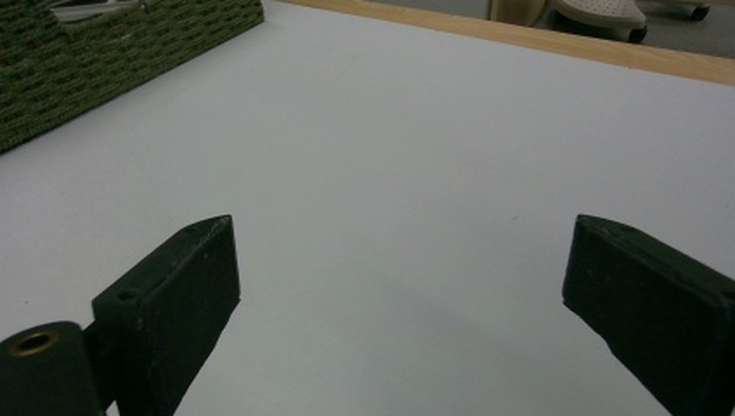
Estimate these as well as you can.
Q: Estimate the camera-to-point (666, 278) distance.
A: approximately 7.1 centimeters
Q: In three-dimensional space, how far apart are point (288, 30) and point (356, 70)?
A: approximately 15.3 centimeters
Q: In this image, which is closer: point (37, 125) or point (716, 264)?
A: point (716, 264)
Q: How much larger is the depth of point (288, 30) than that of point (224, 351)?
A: approximately 28.5 centimeters
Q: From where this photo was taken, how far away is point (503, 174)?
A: approximately 26.4 centimeters
